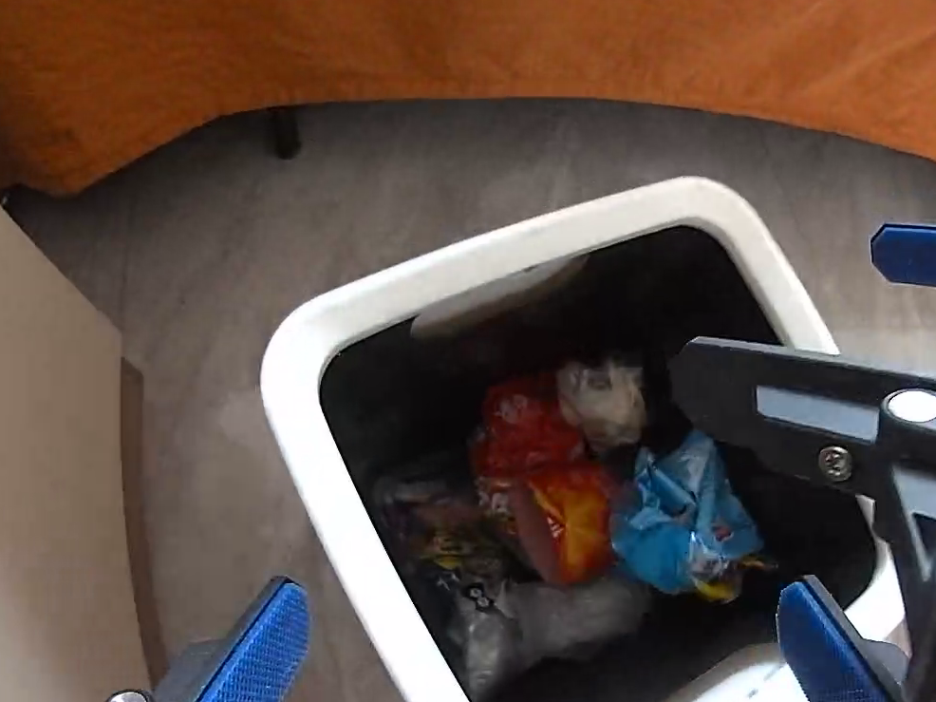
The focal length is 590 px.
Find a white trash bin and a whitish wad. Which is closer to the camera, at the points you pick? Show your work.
White trash bin: pixel (309, 344), depth ≈ 17.4 cm
Whitish wad: pixel (604, 396), depth ≈ 34.6 cm
Depths: 17.4 < 34.6
Closer to the camera: white trash bin
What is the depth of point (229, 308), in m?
0.458
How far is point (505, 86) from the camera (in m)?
0.419
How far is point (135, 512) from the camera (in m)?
0.394
